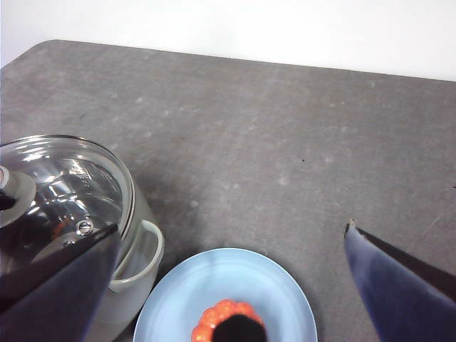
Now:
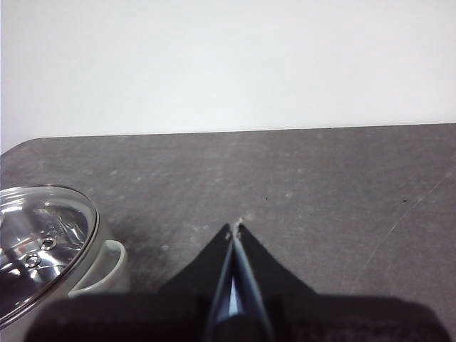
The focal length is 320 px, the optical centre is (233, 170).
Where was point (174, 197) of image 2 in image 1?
[204, 142]
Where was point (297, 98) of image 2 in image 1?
[355, 34]
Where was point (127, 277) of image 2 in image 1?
hidden
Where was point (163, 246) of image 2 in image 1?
[192, 202]
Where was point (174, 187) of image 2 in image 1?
[205, 130]
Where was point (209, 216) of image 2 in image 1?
[240, 173]
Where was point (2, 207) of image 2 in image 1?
[28, 157]
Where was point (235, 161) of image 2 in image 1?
[272, 105]
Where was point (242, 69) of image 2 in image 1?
out of view
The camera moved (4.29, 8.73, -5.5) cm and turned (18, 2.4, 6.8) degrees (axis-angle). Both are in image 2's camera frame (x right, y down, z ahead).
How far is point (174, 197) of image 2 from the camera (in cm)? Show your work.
In image 1: (204, 142)
Lens distortion: small
Without the rotation = (204, 142) rotated by (-18, -2.4, -6.8) degrees = (192, 248)
Disparity in y = 248 - 197 = 51 px
Pixels from centre = 248 - 170 = 78 px
Depth = (focal length * move down - pixels from centre * move ahead) / disparity = (320 * 8.73 - 78 * (-5.5)) / 51 = (2793.6 - (-429)) / 51 = 3222.6 / 51 = 63.2 cm
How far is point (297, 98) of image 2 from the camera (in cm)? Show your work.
In image 1: (355, 34)
Lens distortion: small
Without the rotation = (355, 34) rotated by (-18, -2.4, -6.8) degrees = (321, 132)
Disparity in y = 132 - 98 = 34 px
Pixels from centre = 132 - 170 = -38 px
Depth = (focal length * move down - pixels from centre * move ahead) / disparity = (320 * 8.73 - (-38) * (-5.5)) / 34 = (2793.6 - 209) / 34 = 2584.6 / 34 = 76.0 cm
